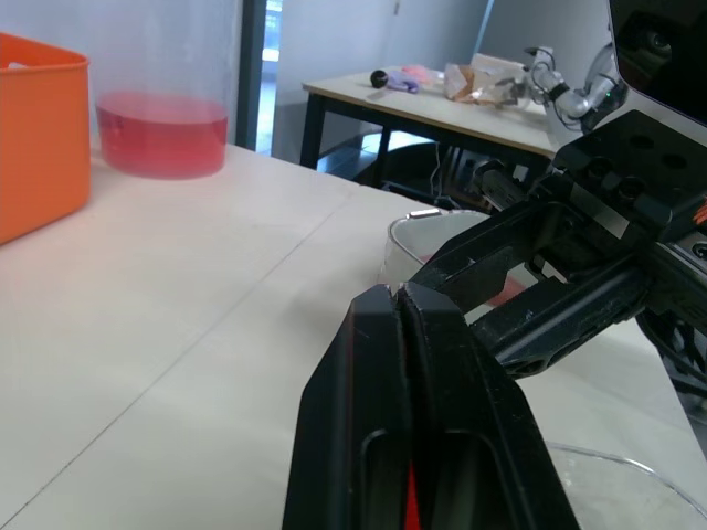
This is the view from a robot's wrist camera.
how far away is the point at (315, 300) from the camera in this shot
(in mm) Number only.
399
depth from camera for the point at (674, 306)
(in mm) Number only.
117
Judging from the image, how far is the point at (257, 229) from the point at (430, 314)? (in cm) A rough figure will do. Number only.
44
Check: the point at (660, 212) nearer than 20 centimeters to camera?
Yes.
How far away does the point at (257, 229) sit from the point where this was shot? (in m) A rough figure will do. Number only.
0.49
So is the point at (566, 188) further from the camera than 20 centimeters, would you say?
No.
